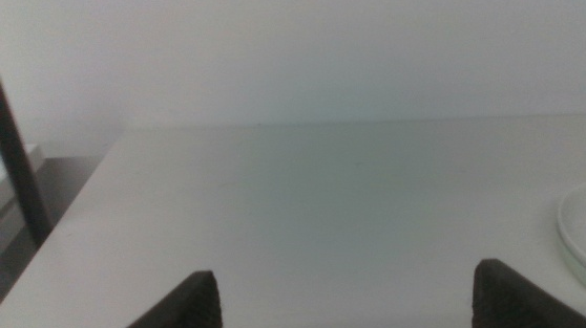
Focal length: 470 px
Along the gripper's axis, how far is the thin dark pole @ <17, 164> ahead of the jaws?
277 mm.
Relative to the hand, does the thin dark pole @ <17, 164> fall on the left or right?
Left.
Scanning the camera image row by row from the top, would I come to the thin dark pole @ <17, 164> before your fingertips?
Yes.
